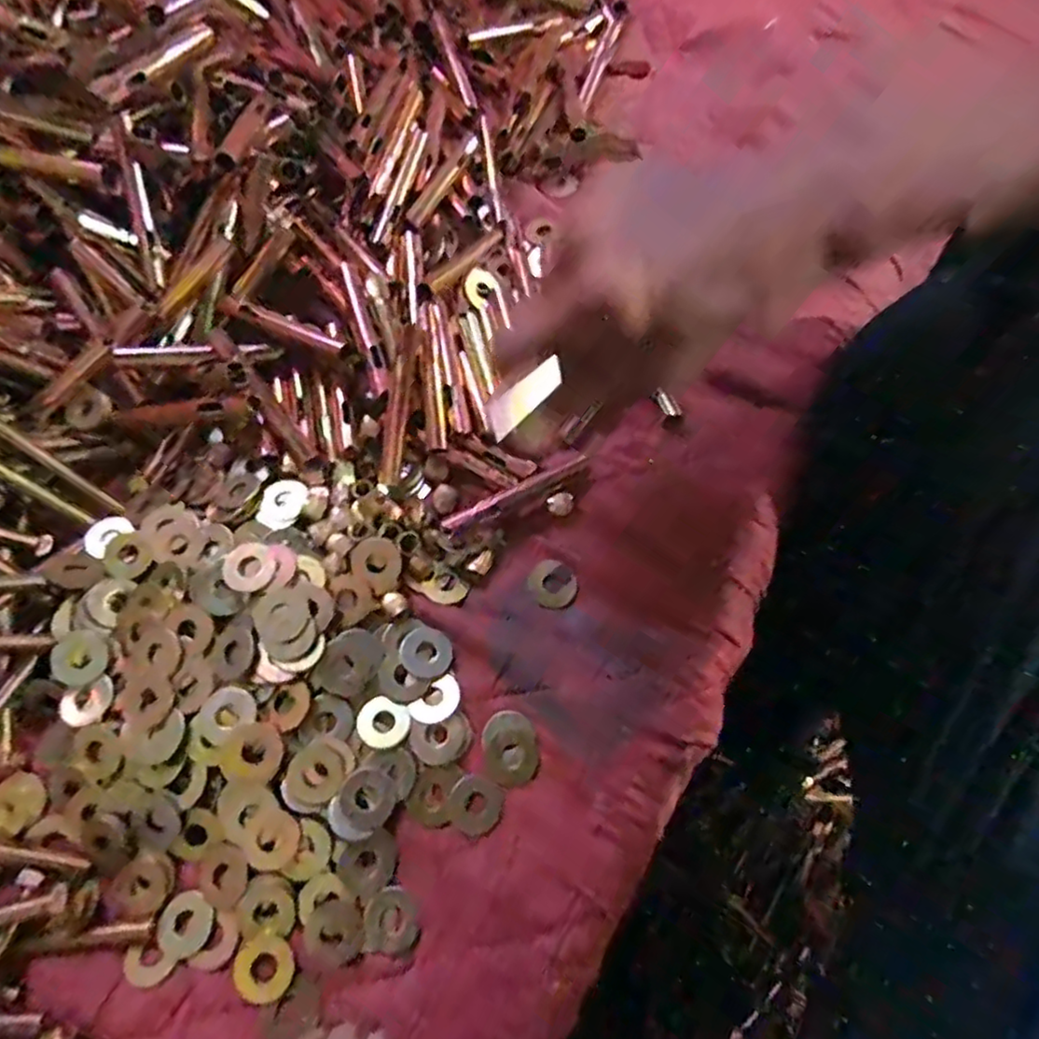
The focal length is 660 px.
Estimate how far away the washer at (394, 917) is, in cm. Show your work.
Endpoints: (391, 886), (391, 957)
True size ≈ 3.0 cm
Size in the image = 957 - 886 = 71 px
Distance from the camera = focal length · true size / size in the image = 660 · 3.0 / 71 = 27.9 cm
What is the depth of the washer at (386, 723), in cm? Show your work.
Endpoints: (355, 723), (411, 723)
True size ≈ 2.6 cm
Size in the image = 411 - 355 = 56 px
Distance from the camera = focal length · true size / size in the image = 660 · 2.6 / 56 = 30.6 cm
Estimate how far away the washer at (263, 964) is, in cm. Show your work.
Endpoints: (263, 932), (263, 1005)
True size ≈ 3.0 cm
Size in the image = 1005 - 932 = 73 px
Distance from the camera = focal length · true size / size in the image = 660 · 3.0 / 73 = 27.1 cm
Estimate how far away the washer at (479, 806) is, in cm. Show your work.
Endpoints: (476, 775), (476, 837)
True size ≈ 2.8 cm
Size in the image = 837 - 775 = 62 px
Distance from the camera = focal length · true size / size in the image = 660 · 2.8 / 62 = 29.8 cm
